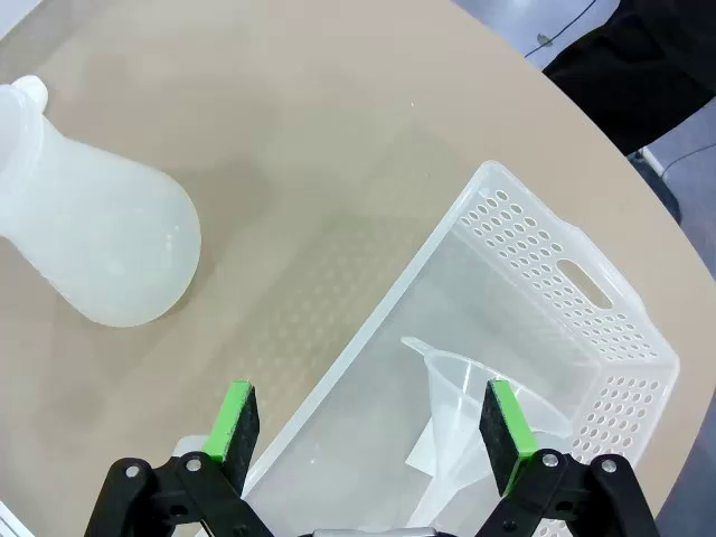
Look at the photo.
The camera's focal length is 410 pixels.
From the viewpoint of this photo, the surface at (x=656, y=331) is 22.7 cm away.
The depth of the surface at (x=502, y=234) is 26.3 cm.
Relative to the camera, the surface at (x=519, y=18) sits at a depth of 136.8 cm.
The real-world distance between the surface at (x=169, y=340) and the surface at (x=656, y=331) is approximately 32.9 cm.
Measured from the camera, the surface at (x=123, y=382) is 23.2 cm away.
